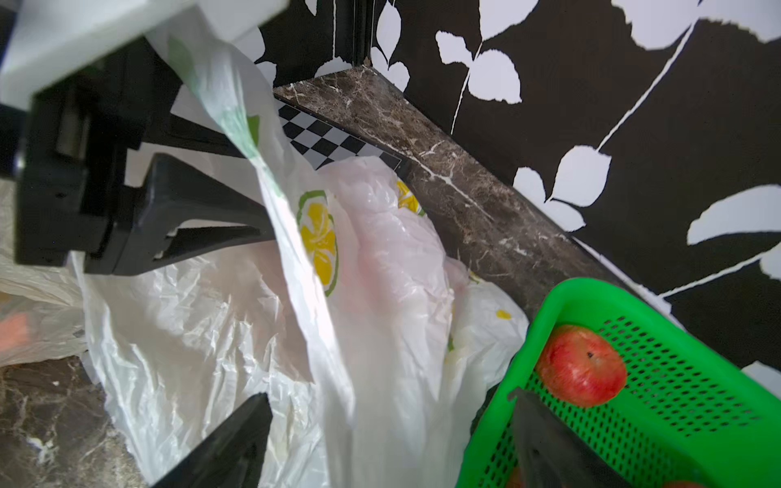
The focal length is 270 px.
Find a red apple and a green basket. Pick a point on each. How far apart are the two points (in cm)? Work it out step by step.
Red apple: pixel (581, 370), depth ≈ 25.6 cm
Green basket: pixel (690, 422), depth ≈ 28.1 cm
Offset in the image plane ≈ 14.4 cm
Depth offset = 28.1 - 25.6 = 2.5 cm
Distance = √(offset in the image plane² + depth offset²) = √(14.4² + 2.5²) = 14.6 cm
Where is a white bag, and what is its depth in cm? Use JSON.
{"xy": [234, 327], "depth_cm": 17.8}
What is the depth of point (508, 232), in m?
0.425
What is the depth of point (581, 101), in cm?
38.0
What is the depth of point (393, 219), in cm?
22.8
